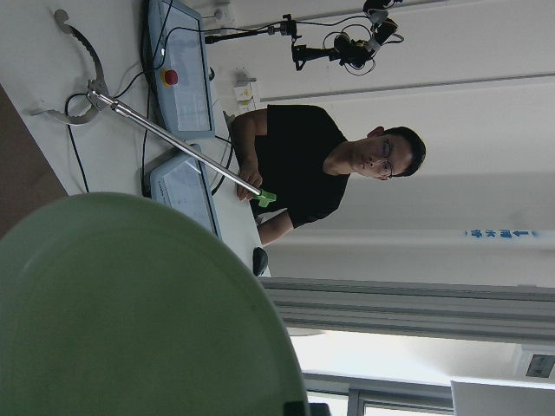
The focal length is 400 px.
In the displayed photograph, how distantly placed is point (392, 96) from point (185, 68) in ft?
5.32

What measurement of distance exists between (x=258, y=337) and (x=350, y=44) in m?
0.87

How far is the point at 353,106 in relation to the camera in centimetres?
232.7

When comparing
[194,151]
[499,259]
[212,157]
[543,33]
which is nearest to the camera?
[194,151]

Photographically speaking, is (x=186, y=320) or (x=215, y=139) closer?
(x=186, y=320)

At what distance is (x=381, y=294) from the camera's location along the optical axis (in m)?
0.44

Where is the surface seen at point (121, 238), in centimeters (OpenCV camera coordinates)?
(-8.8, 1.6, 22.7)

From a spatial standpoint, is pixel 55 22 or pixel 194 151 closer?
pixel 55 22

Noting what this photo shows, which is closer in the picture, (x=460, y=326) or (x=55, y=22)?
(x=460, y=326)

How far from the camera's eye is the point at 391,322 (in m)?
0.45

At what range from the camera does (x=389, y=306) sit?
43.0 cm

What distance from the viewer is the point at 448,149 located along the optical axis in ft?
7.55

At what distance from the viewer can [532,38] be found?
6.337 feet

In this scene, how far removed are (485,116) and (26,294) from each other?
2397 millimetres

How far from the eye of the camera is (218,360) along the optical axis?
0.22 meters

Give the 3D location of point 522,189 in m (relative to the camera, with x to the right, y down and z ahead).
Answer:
(1.395, -0.120, 2.296)

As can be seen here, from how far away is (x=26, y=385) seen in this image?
0.20m

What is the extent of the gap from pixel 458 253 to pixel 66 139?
236.5cm

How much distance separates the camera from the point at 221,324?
0.22 m

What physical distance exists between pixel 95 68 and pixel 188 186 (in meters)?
0.33

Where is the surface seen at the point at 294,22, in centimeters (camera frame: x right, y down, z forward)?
(4.3, -49.0, 105.4)

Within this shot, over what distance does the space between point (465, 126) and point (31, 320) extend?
2.39m

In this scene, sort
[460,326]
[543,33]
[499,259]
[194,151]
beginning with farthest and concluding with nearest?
[499,259], [543,33], [194,151], [460,326]
